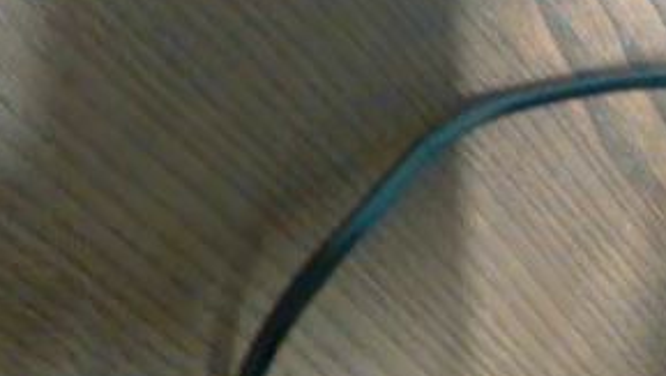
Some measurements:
(1) How much farther from the camera is the surface at <450, 349> than the surface at <139, 24>?
Solution: 38 millimetres.
(2) How much farther from the camera is the surface at <501, 144> than the surface at <229, 259>?
Solution: 31 millimetres.
(3) How much farther from the camera is the surface at <584, 155> than the surface at <58, 229>?
Solution: 61 millimetres.
(4) Report the point-to-point distance between the surface at <229, 259> and the surface at <611, 31>.
Solution: 111 millimetres.
(5) From where this photo was taken, how far away is the surface at <611, 31>?
Solution: 185 millimetres.
